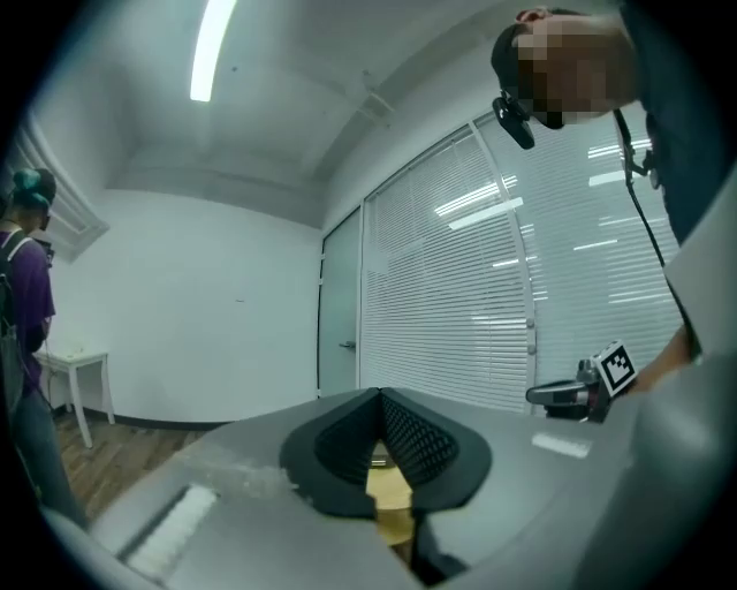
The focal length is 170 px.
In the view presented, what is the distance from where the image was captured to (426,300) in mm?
924

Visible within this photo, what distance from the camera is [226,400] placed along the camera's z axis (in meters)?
1.335

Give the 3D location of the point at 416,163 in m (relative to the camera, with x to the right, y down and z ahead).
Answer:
(0.320, -0.963, 1.053)

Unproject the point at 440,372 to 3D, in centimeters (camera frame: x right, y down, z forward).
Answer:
(34.3, 38.4, 79.5)

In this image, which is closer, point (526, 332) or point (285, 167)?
point (526, 332)

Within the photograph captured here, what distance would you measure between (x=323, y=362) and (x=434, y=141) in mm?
2250

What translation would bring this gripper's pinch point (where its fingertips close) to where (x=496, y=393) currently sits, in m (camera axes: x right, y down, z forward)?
(0.511, 0.352, 0.463)

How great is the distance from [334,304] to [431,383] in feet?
3.978

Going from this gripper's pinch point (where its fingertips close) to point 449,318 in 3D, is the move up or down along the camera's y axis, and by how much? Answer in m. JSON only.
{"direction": "down", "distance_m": 0.057}

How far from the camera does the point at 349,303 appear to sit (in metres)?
1.513

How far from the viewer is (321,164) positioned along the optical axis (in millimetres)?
2137

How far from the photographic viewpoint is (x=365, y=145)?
162.6cm

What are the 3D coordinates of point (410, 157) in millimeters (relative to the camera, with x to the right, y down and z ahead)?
(277, -999, 1036)

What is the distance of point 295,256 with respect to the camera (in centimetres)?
200.5

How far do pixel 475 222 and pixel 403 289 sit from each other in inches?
21.57

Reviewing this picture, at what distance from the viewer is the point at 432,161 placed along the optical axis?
958 mm

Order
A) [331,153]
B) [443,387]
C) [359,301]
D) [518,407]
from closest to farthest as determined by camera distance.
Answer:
1. [518,407]
2. [443,387]
3. [359,301]
4. [331,153]

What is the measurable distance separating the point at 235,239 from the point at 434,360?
2237mm

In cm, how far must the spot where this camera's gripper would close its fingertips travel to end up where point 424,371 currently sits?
87.8

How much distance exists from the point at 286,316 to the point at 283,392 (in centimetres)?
88.2

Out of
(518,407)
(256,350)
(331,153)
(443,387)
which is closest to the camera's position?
(518,407)

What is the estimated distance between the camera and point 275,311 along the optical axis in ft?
5.922

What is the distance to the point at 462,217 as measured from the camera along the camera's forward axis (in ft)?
2.602

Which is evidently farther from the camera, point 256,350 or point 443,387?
point 256,350

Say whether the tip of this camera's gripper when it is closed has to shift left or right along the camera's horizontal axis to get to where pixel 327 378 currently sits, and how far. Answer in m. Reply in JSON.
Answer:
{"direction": "left", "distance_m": 0.485}

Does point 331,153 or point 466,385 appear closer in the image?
point 466,385

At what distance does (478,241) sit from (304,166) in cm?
245.3
